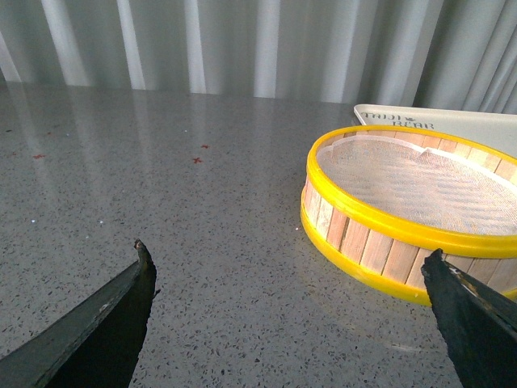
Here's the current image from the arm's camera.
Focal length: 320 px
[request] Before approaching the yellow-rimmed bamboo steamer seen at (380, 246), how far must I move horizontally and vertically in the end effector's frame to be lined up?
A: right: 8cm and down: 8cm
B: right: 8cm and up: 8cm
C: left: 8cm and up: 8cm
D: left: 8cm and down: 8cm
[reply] A
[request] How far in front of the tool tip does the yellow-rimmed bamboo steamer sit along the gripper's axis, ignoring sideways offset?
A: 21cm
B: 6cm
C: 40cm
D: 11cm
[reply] D
